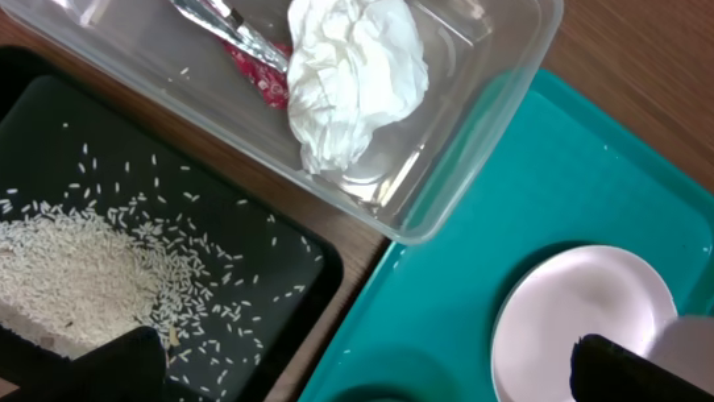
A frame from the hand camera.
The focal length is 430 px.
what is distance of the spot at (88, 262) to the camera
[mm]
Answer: 318 millimetres
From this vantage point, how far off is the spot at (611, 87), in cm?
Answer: 38.1 centimetres
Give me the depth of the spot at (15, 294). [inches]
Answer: 12.3 inches
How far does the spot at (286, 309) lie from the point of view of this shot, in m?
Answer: 0.344 metres
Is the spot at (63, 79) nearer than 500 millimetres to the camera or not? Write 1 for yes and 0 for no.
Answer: 1
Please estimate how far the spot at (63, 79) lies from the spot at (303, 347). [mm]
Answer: 266 millimetres
